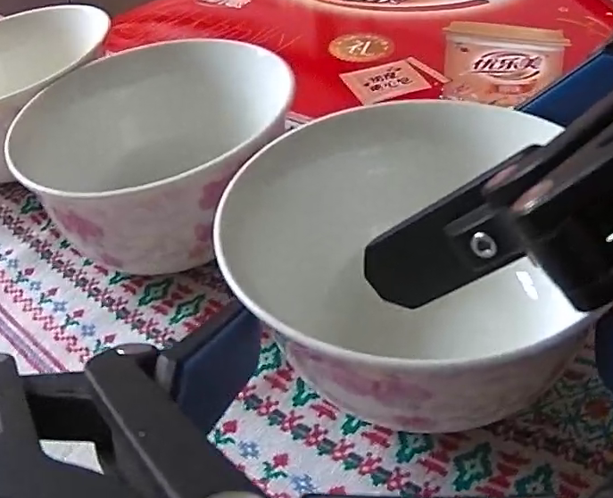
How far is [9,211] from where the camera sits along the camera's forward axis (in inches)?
10.93

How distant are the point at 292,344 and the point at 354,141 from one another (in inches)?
3.32

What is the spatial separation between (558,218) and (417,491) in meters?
0.10

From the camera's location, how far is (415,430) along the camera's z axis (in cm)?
15.0

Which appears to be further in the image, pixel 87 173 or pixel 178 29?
pixel 178 29

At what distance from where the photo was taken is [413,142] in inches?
7.91

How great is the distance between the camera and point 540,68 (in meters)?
0.36

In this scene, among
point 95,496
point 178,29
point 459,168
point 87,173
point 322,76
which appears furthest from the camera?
point 178,29

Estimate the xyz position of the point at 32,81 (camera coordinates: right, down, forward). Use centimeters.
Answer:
(-15.0, -8.3, 32.9)

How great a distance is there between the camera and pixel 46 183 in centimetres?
22.9

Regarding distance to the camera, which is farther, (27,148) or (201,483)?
(27,148)

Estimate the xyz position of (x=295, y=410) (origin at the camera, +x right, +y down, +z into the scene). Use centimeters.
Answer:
(-0.4, 4.7, 19.0)

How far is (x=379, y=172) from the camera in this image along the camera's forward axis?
0.660 feet

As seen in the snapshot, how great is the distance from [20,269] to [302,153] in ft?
0.44

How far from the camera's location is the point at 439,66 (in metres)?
0.37

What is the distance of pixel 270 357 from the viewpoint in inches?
8.05

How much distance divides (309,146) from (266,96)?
0.201 ft

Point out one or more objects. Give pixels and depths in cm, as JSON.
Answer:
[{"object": "red box", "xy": [402, 4], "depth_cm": 43.7}]
